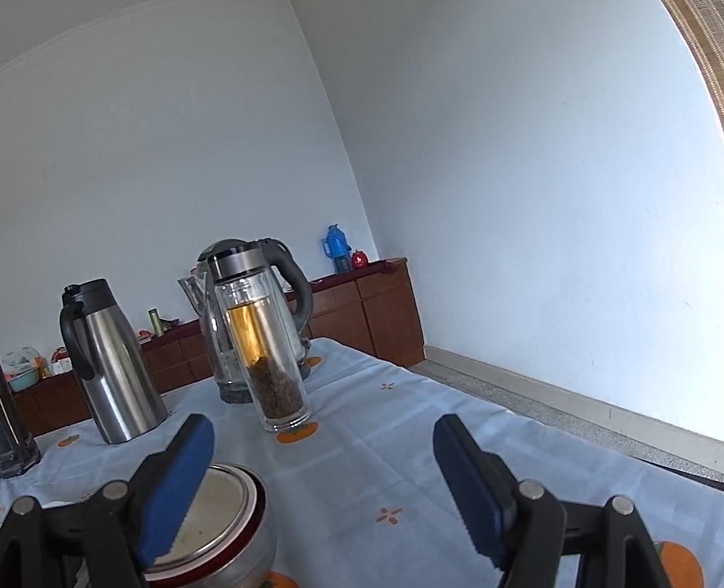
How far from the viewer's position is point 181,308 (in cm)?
230.7

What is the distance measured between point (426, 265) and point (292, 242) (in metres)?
1.032

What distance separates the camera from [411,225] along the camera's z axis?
7.636 ft

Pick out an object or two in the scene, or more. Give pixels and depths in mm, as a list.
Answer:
- bowls (217, 531): 141 mm

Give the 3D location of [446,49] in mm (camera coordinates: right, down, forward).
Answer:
(472, -1261, 1448)

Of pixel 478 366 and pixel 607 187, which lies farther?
pixel 478 366

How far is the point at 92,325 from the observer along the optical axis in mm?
407

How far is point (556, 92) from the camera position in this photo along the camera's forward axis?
106.3 centimetres

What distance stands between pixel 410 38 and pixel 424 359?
2.221 m

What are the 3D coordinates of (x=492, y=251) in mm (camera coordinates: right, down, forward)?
(678, -229, 1730)

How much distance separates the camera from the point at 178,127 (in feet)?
7.364

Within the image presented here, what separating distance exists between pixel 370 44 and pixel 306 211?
1.386 meters

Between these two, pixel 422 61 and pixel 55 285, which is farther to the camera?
pixel 55 285

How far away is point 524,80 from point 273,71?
2.210m

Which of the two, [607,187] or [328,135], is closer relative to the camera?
[607,187]

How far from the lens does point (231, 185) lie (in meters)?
2.435

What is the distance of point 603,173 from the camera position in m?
1.027

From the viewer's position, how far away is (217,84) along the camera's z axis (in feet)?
7.698
